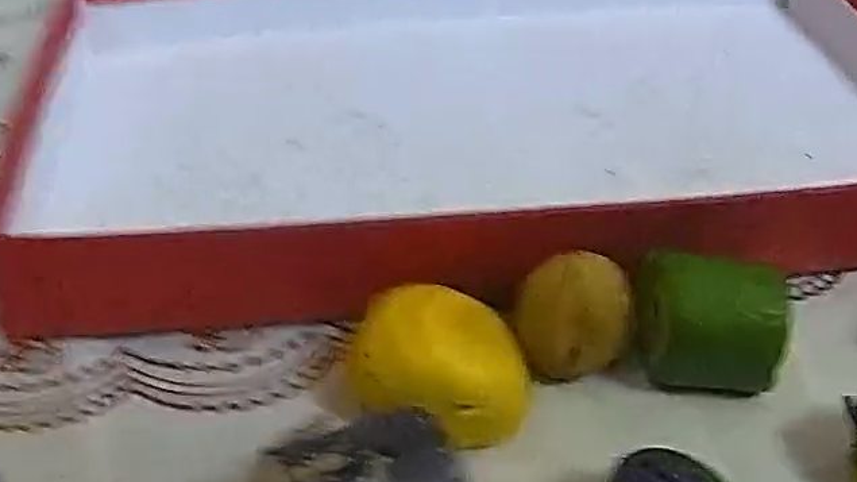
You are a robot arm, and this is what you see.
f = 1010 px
If the frame were rotated by one half-turn, where would the green chunk sit relative to the small brown fruit at (576, 316), right or left?
left

A curtain drawn across the picture starting from the left side would cover which first, the green chunk or the small brown fruit at (576, 316)?
the small brown fruit

Which side of the image is free of the shallow red tray at (593, 231), left or right?
left

